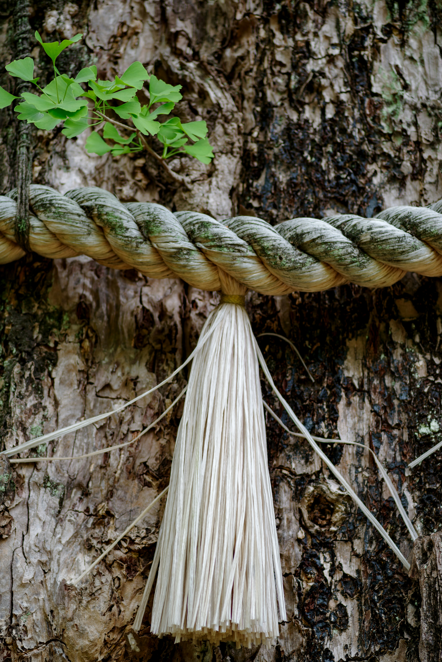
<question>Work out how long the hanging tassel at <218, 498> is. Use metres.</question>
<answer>0.426 metres</answer>
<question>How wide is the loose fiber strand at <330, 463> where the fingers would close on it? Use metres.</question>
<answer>0.008 metres</answer>
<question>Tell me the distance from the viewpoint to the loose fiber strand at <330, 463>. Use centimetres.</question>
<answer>91.3 centimetres</answer>
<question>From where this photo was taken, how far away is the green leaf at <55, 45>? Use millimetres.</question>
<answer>851 millimetres</answer>
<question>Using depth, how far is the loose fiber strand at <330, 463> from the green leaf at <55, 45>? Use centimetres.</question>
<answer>59.5 centimetres</answer>
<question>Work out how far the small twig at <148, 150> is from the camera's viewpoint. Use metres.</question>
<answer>0.991 metres</answer>
